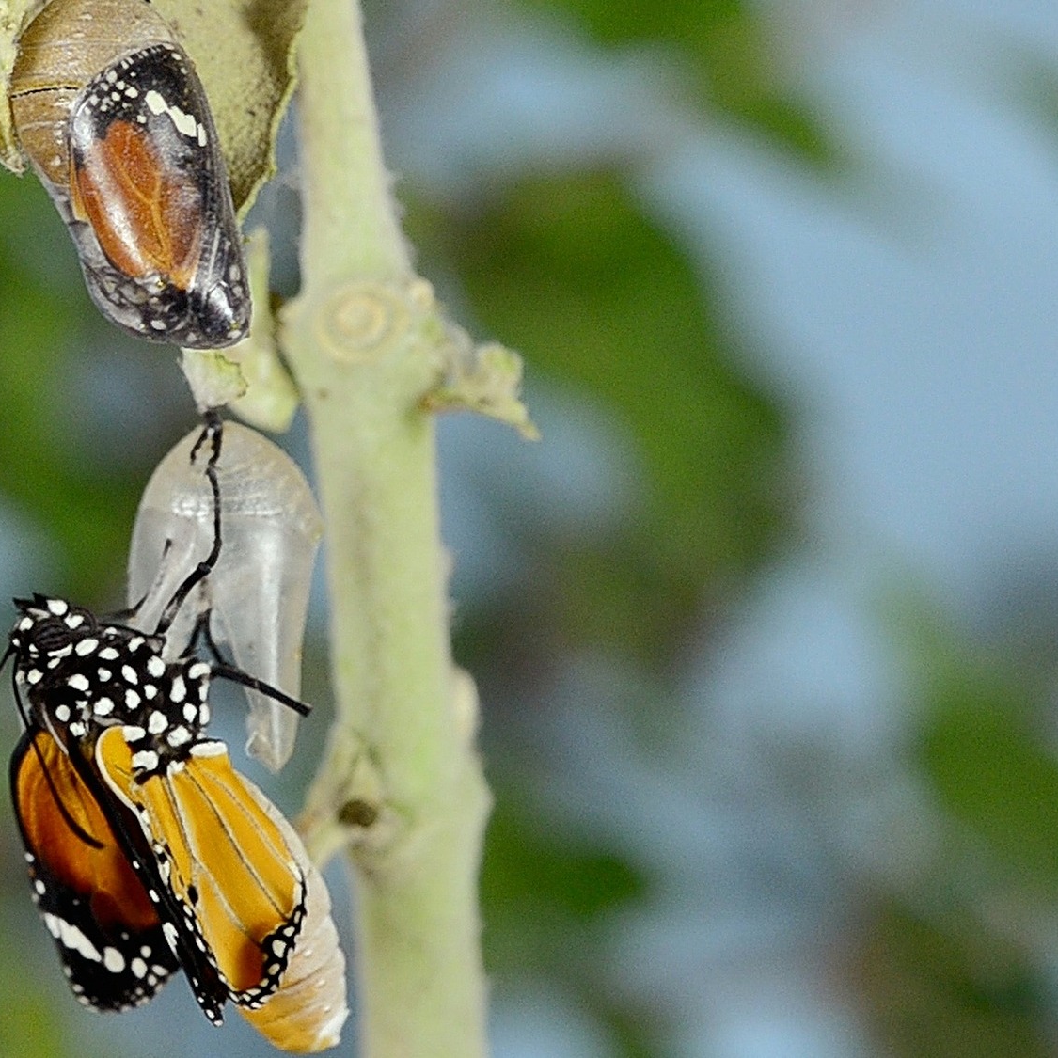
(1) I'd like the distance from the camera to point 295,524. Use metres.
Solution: 0.161 m.
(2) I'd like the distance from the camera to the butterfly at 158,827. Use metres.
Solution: 0.159 m.
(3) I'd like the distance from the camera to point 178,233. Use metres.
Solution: 0.141 m.
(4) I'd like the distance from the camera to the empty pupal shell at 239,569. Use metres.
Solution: 0.162 m.
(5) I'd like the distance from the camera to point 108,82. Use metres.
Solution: 0.141 m.
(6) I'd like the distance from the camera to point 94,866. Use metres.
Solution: 0.169 m.
